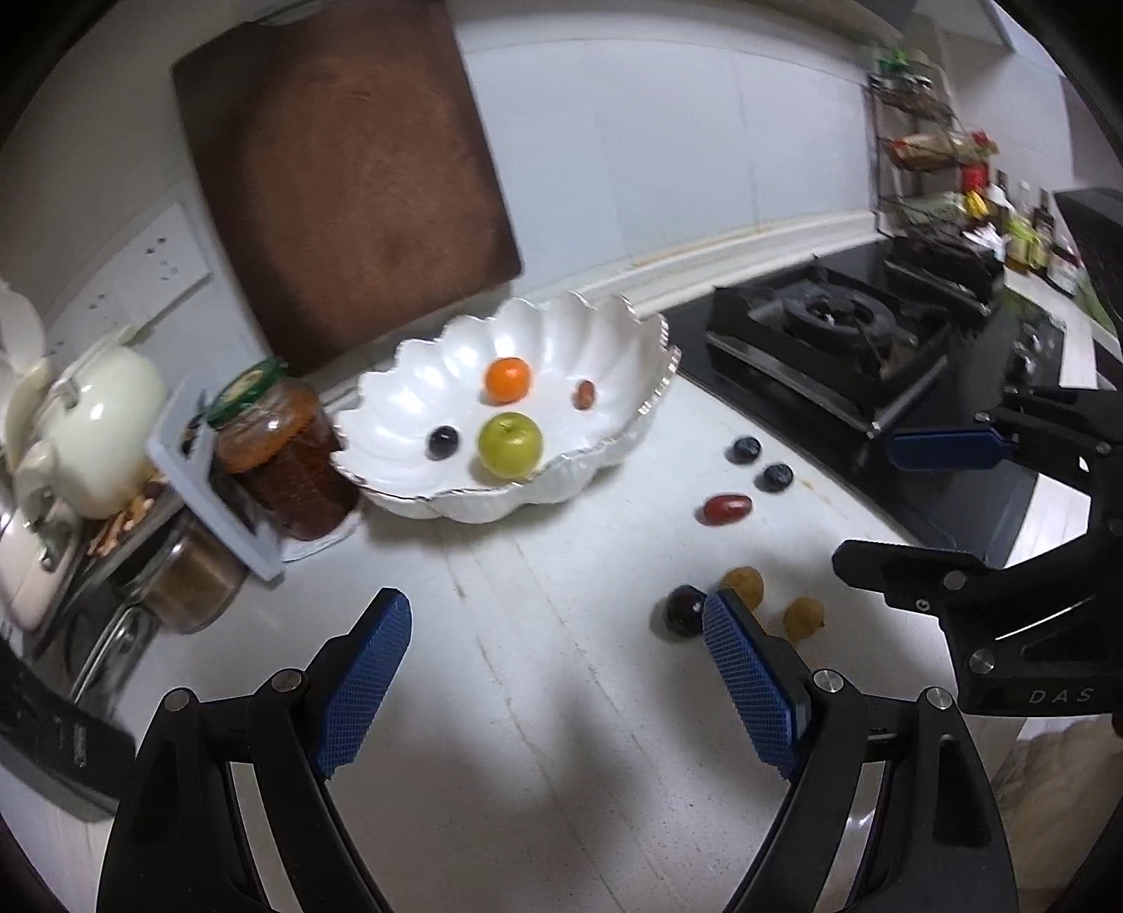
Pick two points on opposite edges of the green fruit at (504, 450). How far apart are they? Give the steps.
True size ~ 4.6 cm
Endpoints: (487, 468), (533, 421)
Size in pixels = sqrt((533 - 487)**2 + (468 - 421)**2) = 66 px
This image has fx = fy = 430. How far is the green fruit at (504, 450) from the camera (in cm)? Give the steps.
Depth = focal length * true size / size in pixels = 430 * 4.6 / 66 = 30.0 cm
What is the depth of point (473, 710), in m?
0.209
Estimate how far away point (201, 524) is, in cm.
26.9
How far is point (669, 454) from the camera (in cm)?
31.4
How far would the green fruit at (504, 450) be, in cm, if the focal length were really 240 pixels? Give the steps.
Depth = focal length * true size / size in pixels = 240 * 4.6 / 66 = 16.7 cm
